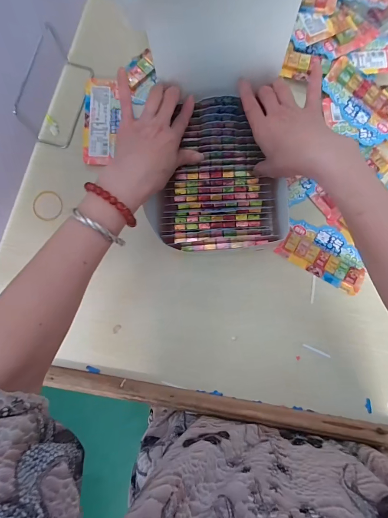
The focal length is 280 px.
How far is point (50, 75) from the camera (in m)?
0.393
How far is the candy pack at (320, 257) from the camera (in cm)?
43.9
